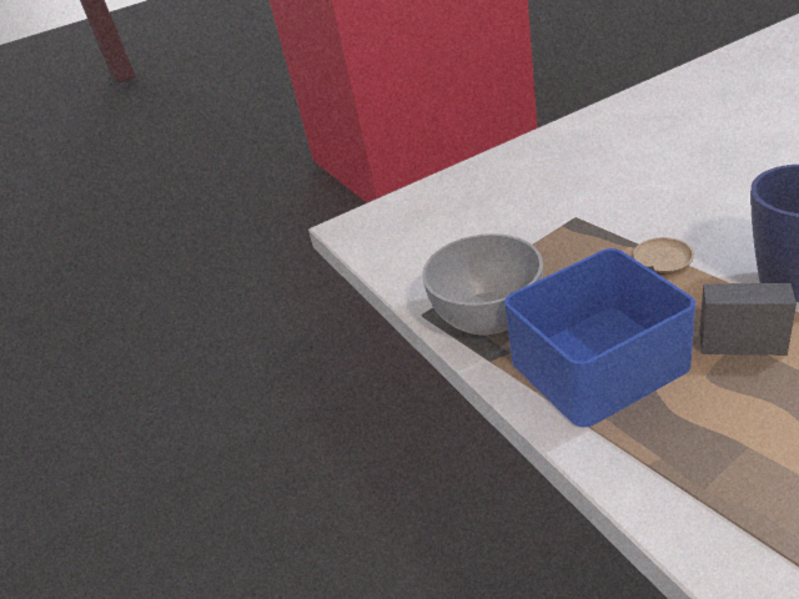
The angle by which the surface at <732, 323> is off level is 90°.
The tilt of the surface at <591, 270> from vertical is 0°.
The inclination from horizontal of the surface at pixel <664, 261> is 1°.
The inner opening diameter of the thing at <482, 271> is 9 centimetres.
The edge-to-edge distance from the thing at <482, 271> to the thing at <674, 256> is 10 centimetres.
